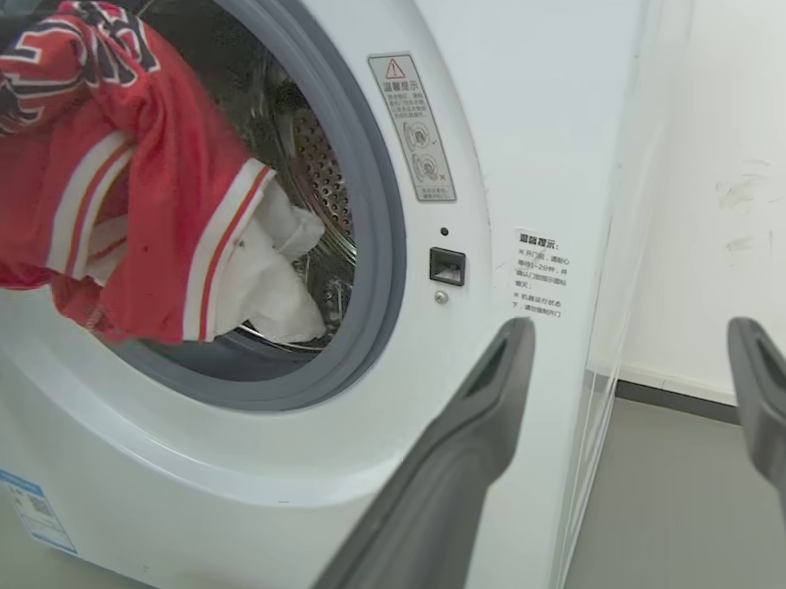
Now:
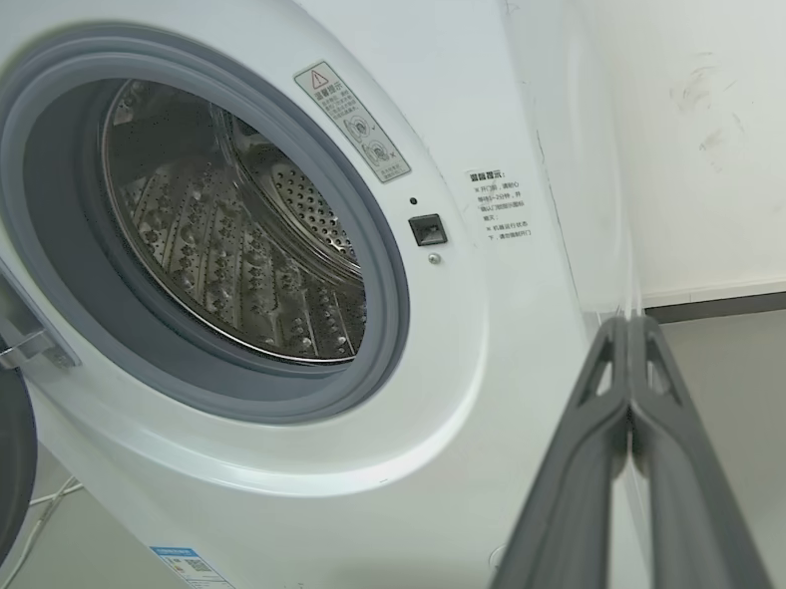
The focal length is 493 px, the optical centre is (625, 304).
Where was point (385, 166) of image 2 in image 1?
[429, 185]
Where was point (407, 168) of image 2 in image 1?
[452, 197]
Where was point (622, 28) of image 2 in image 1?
[695, 111]
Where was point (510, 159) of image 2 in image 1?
[571, 236]
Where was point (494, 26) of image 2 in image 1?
[613, 98]
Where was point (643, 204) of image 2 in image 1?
[653, 279]
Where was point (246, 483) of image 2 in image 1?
[128, 446]
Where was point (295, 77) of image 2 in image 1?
[370, 57]
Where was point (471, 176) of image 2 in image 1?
[521, 236]
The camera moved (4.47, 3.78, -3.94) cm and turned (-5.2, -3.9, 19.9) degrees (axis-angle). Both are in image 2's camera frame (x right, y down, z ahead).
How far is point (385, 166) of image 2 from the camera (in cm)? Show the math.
In image 1: (429, 185)
Lens distortion: small
With the camera's turn undone = (429, 185) rotated by (5.2, 3.9, -19.9) degrees = (427, 210)
Disparity in y = 210 - 166 = 44 px
Pixels from centre = 210 - 304 = -94 px
Depth = (focal length * move down - pixels from centre * move ahead) / disparity = (493 * 3.78 - (-94) * (-3.94)) / 44 = (1863.54 - 370.36) / 44 = 1493.18 / 44 = 33.9 cm
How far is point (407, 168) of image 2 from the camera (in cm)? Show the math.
In image 1: (452, 197)
Lens distortion: small
With the camera's turn undone = (452, 197) rotated by (5.2, 3.9, -19.9) degrees = (452, 213)
Disparity in x = 452 - 407 = 45 px
Pixels from centre = 452 - 625 = -173 px
Depth = (focal length * move right - pixels from centre * move ahead) / disparity = (493 * 4.47 - (-173) * (-3.94)) / 45 = (2203.71 - 681.62) / 45 = 1522.09 / 45 = 33.8 cm
